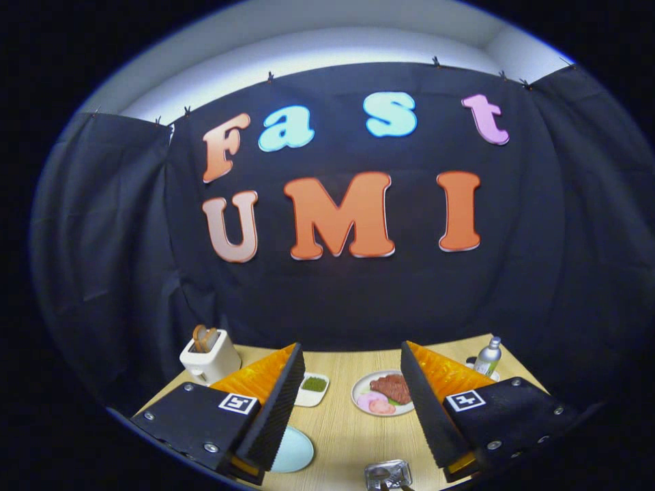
### Is there a silver bottle in view?
yep

### Taking 1400mm as the threshold, is point <530, 187> beyond it from the camera?
nope

### What distance is point <539, 281> from the camera at in mm? Digits only.
613

